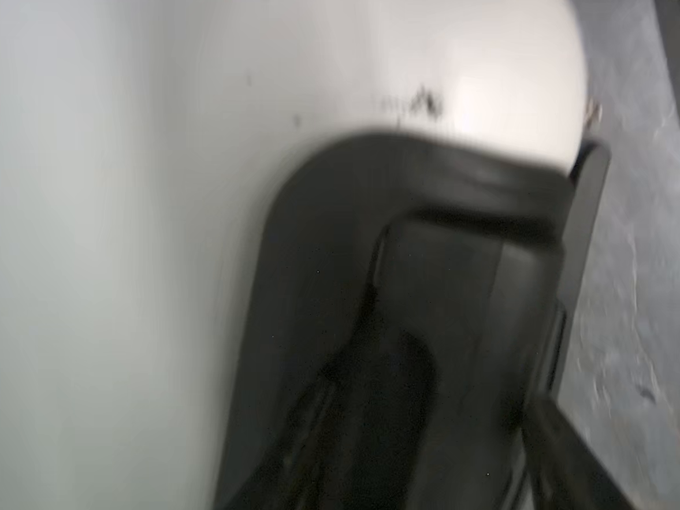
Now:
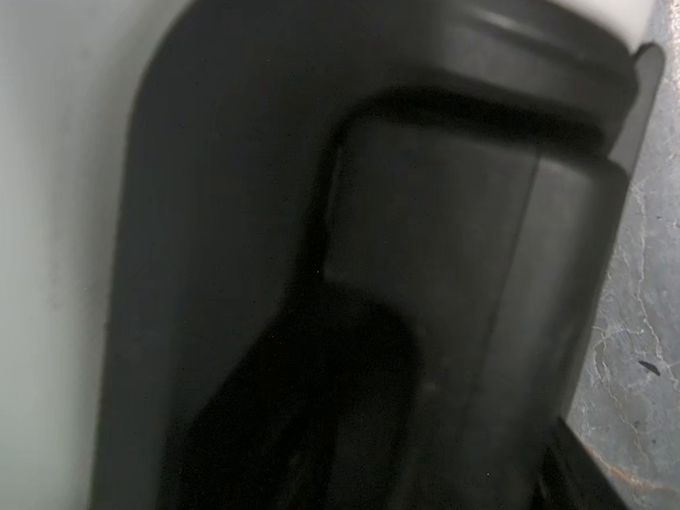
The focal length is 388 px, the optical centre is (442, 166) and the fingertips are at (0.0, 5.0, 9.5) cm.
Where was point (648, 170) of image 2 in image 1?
[636, 214]
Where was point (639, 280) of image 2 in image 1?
[633, 312]
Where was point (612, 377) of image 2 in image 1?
[611, 403]
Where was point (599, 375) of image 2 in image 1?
[600, 400]
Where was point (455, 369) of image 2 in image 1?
[456, 373]
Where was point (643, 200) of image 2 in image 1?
[633, 240]
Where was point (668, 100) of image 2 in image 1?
[652, 152]
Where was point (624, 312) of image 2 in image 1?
[620, 342]
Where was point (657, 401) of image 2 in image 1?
[654, 427]
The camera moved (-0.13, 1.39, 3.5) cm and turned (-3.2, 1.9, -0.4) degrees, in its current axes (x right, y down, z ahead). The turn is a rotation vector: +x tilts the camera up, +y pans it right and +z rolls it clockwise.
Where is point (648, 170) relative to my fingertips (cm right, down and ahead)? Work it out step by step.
In image 1: (636, 214)
Lens distortion: small
Corrected for the turn = (636, 214) rotated by (3.2, -1.9, 0.4) degrees = (619, 193)
Parallax in x = 619 − 648 = -29 px
Pixels from centre = 619 − 442 = 177 px
Depth = (focal length × move right − pixels from centre × move ahead) / parallax = (388 × (-0.13) − 177 × 3.5) / (-29) = (-50.44 − 619.5) / (-29) = -669.94 / (-29) = 23.1 cm
Right of the camera = (x − centre x) × depth / focal length = (648 − 442) × 23.1 / 388 = 12.3 cm
Down from the camera = (y − centre y) × depth / focal length = (170 − 166) × 23.1 / 388 = 0.2 cm
From the fingertips = (right, down, depth) − fingertips = (12.3, 0.2, 23.1) − (0.0, 5.0, 9.5) = (12.3, -4.8, 13.6) cm
Would closing now pinch that exact spot? no
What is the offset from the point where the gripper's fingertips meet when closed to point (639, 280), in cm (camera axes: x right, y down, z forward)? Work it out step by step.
In image 1: (633, 312)
Lens distortion: small
Corrected for the turn = (633, 312) rotated by (3.2, -1.9, 0.4) degrees = (613, 287)
Parallax in x = 613 − 639 = -26 px
Pixels from centre = 613 − 442 = 171 px
Depth = (focal length × move right − pixels from centre × move ahead) / parallax = (388 × (-0.13) − 171 × 3.5) / (-26) = (-50.44 − 598.5) / (-26) = -648.94 / (-26) = 25.0 cm
Right of the camera ≈ 12.8 cm
Down from the camera ≈ 6.9 cm
From the fingertips = (right, down, depth) − fingertips = (12.8, 6.9, 25.0) − (0.0, 5.0, 9.5) = (12.8, 1.9, 15.5) cm
Would closing now pinch that exact spot? no
